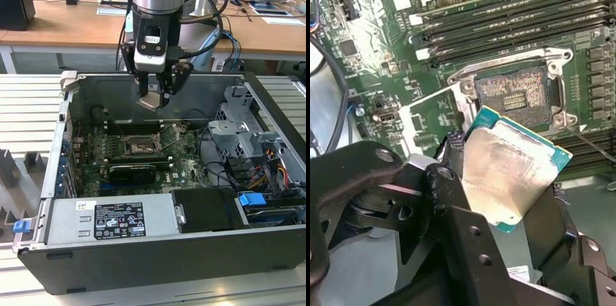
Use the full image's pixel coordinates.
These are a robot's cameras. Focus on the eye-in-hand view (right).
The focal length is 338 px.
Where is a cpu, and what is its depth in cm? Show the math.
Position in the image: (506, 173)
Opposite edges: (463, 150), (541, 194)
Span in pixels = sqrt((541 - 463)**2 + (194 - 150)**2) = 90 px
Real span ~ 4.0 cm
Distance from the camera = focal length * real span / span in pixels = 338 * 4.0 / 90 = 15.0 cm
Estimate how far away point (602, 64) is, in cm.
26.5
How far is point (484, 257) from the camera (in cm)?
8.0
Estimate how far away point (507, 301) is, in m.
0.07
